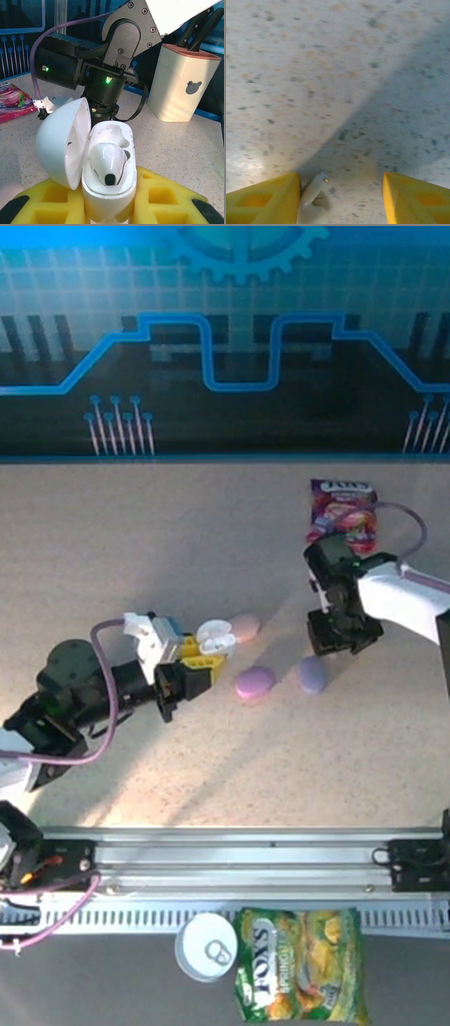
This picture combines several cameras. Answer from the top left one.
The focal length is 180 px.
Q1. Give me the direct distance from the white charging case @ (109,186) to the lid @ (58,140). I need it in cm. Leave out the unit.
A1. 2.3

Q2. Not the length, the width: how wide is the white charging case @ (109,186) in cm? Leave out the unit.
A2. 4.2

